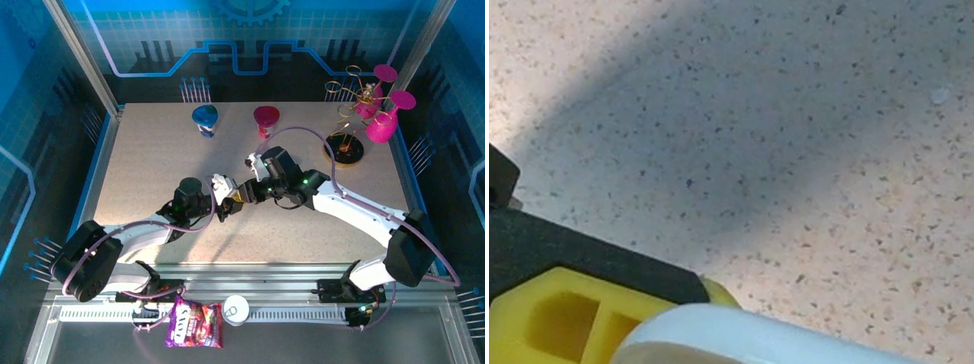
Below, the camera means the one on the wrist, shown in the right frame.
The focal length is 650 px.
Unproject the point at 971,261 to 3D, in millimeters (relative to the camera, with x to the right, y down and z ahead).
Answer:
(91, 30, 250)

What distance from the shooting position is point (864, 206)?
273 mm

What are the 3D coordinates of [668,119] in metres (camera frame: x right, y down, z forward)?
(-0.032, -0.031, 0.327)

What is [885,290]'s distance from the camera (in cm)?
25.9

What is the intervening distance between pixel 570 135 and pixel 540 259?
250 millimetres

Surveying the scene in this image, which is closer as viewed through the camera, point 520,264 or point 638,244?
point 520,264

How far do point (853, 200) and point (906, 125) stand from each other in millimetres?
38

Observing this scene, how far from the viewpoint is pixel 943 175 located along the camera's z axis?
264mm

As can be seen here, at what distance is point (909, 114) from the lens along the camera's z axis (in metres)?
0.278

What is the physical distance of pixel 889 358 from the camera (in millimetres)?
86

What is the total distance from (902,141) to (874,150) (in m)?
0.012

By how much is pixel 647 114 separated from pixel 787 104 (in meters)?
0.076

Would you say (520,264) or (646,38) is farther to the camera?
(646,38)

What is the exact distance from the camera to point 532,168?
1.164 ft

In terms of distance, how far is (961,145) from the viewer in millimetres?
265

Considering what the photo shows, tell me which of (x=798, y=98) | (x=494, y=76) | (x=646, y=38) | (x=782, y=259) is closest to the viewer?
(x=782, y=259)

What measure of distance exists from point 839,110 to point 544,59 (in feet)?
0.603

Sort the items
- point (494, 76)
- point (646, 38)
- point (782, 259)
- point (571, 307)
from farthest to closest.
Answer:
point (494, 76)
point (646, 38)
point (782, 259)
point (571, 307)

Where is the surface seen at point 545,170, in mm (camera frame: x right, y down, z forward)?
(-103, -6, 350)

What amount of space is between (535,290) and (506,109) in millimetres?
294

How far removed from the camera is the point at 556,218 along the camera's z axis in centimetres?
33.7

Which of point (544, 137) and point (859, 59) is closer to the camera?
point (859, 59)

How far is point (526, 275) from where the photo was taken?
10.9 cm
